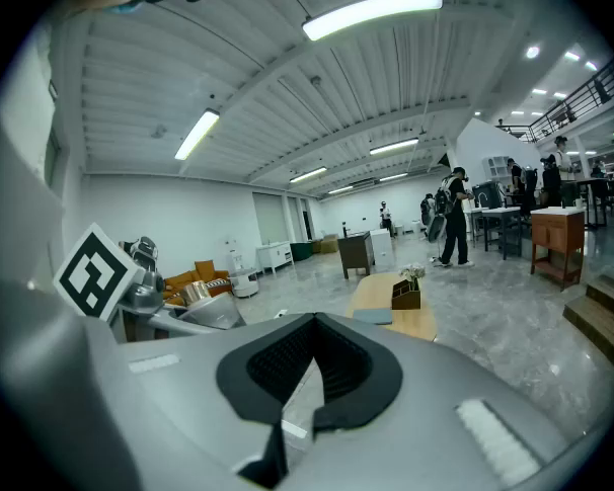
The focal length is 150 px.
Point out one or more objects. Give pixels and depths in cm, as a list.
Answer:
- small dark box [405,294]: 70.6 cm

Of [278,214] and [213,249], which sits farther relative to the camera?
[278,214]

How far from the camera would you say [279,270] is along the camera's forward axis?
167.80 inches

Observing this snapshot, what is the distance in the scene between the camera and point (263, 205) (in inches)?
181.41

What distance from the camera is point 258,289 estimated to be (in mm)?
3064

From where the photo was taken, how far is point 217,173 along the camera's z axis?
10.589ft

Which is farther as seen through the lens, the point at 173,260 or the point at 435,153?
the point at 435,153

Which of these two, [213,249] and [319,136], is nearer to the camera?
[319,136]

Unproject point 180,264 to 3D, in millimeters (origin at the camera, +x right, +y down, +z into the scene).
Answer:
(-2517, 401, 2588)

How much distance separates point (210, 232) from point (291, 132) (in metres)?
2.71

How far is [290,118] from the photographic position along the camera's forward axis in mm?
1987

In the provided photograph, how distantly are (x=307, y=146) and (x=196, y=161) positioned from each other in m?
2.32

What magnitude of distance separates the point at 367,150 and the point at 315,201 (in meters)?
2.73

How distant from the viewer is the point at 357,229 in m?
5.32

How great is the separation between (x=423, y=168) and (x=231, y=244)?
20.319 feet

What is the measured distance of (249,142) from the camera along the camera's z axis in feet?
7.91

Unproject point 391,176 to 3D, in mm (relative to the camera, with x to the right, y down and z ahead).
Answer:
(2843, -2321, 4454)

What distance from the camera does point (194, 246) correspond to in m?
2.85
